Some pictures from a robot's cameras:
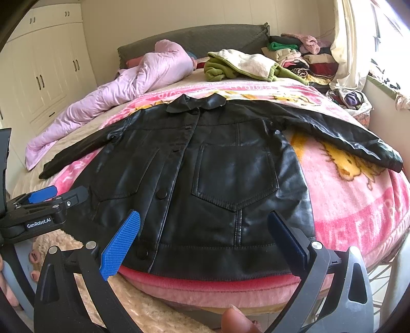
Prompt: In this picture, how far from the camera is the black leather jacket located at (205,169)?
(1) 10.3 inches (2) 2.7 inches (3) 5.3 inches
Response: (1)

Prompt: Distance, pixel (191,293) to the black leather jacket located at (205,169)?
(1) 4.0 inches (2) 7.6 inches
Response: (2)

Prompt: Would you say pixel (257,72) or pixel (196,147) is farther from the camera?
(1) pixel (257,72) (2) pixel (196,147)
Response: (1)

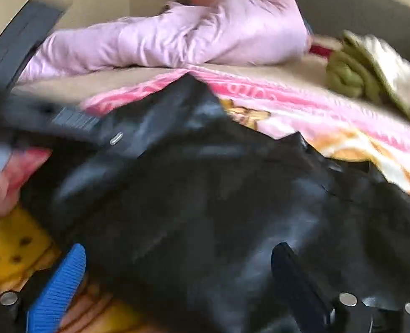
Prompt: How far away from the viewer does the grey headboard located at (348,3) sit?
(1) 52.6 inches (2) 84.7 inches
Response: (1)

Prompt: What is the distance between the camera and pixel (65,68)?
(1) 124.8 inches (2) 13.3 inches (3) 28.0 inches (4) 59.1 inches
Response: (3)

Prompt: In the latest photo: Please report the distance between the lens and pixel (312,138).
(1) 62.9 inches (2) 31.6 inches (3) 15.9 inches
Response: (3)

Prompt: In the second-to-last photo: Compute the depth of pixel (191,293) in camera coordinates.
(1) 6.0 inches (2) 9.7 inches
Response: (1)

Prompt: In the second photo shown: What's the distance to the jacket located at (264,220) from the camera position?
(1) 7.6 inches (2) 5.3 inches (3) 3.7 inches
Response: (1)

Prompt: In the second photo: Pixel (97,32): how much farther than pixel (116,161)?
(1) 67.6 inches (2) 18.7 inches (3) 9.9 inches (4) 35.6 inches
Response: (2)

